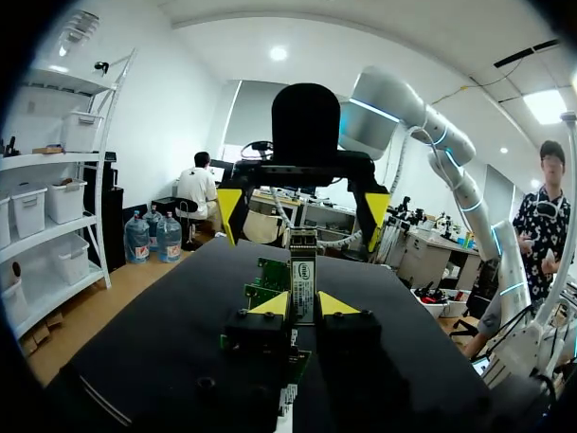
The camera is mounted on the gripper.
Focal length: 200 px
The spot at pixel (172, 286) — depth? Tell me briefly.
About 0.36 meters from the camera.
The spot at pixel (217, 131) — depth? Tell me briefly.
About 3.07 meters from the camera.
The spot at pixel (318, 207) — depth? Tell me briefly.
About 2.55 meters from the camera.
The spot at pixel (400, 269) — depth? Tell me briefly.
About 1.95 meters from the camera.
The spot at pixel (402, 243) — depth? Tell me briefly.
About 2.07 meters from the camera.
